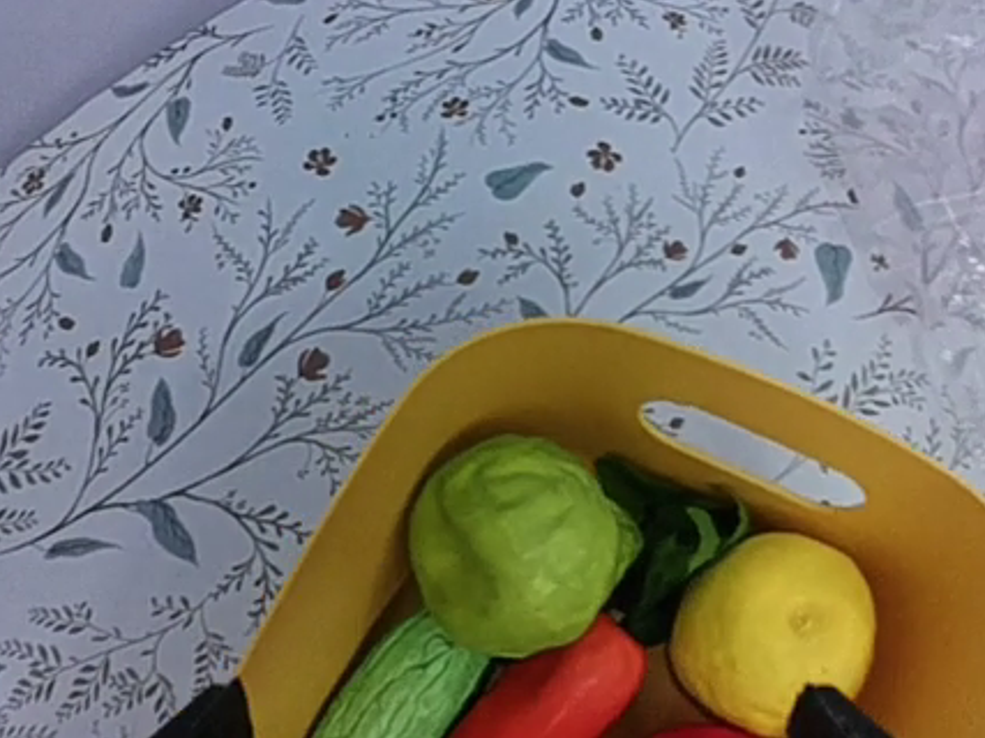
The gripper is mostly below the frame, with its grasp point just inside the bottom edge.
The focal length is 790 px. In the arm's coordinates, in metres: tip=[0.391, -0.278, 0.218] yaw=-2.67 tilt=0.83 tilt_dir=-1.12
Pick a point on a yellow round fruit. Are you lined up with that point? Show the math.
Yellow round fruit: pixel (778, 619)
Where the gripper would land if lowered vertically: (512, 670)
Error right in the image ≈ 0.086 m
Error up in the image ≈ 0.014 m
Image right, in the arm's axes = (cos(yaw), sin(yaw)) = (cos(-2.67), sin(-2.67)) = (-0.891, -0.454)
Image up, in the arm's axes = (-sin(yaw), cos(yaw)) = (0.454, -0.891)
Move = error right · image right + error up · image up = 0.086 · (-0.891, -0.454) + 0.014 · (0.454, -0.891) = (-0.070, -0.052) m
New position = tip + move = (0.391, -0.278) + (-0.070, -0.052) = (0.321, -0.330) m
Distance to move = √((-0.070)² + (-0.052)²) = 0.087 m
Lined up (within 0.02 m)? 0.087 ≥ 0.02, so no
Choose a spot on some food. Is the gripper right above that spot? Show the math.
Food: pixel (520, 543)
Where the gripper would land if lowered vertically: (512, 670)
Error right in the image ≈ 0.001 m
Error up in the image ≈ 0.040 m
Image right, in the arm's axes = (cos(yaw), sin(yaw)) = (cos(-2.67), sin(-2.67)) = (-0.891, -0.454)
Image up, in the arm's axes = (-sin(yaw), cos(yaw)) = (0.454, -0.891)
Move = error right · image right + error up · image up = 0.001 · (-0.891, -0.454) + 0.040 · (0.454, -0.891) = (0.017, -0.036) m
New position = tip + move = (0.391, -0.278) + (0.017, -0.036) = (0.408, -0.314) m
Distance to move = √(0.017² + (-0.036)²) = 0.040 m
Lined up (within 0.02 m)? 0.040 ≥ 0.02, so no
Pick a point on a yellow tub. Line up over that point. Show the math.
Yellow tub: pixel (946, 570)
Where the gripper would land if lowered vertically: (512, 670)
Error right in the image ≈ 0.142 m
Error up in the image ≈ 0.024 m
Image right, in the arm's axes = (cos(yaw), sin(yaw)) = (cos(-2.67), sin(-2.67)) = (-0.891, -0.454)
Image up, in the arm's axes = (-sin(yaw), cos(yaw)) = (0.454, -0.891)
Move = error right · image right + error up · image up = 0.142 · (-0.891, -0.454) + 0.024 · (0.454, -0.891) = (-0.116, -0.086) m
New position = tip + move = (0.391, -0.278) + (-0.116, -0.086) = (0.275, -0.364) m
Distance to move = √((-0.116)² + (-0.086)²) = 0.144 m
Lined up already (within 0.02 m)? 0.144 ≥ 0.02, so no
